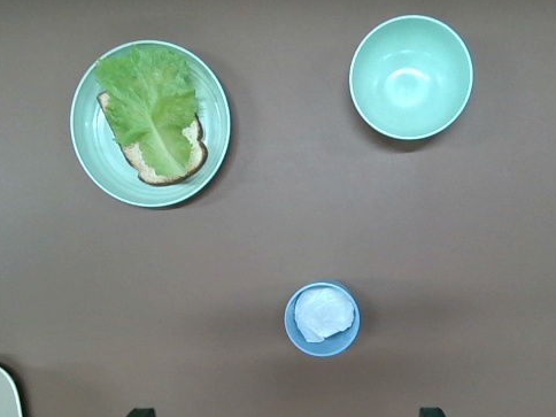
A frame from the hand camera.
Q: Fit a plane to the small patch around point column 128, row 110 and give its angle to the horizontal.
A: 14 degrees
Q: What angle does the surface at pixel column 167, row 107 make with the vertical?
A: 68 degrees
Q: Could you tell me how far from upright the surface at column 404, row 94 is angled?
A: 89 degrees
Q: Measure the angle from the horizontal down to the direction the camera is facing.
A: 82 degrees
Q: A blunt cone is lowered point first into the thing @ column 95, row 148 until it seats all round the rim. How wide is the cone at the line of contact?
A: 186 millimeters
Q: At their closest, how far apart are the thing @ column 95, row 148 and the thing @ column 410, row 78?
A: 147 millimeters
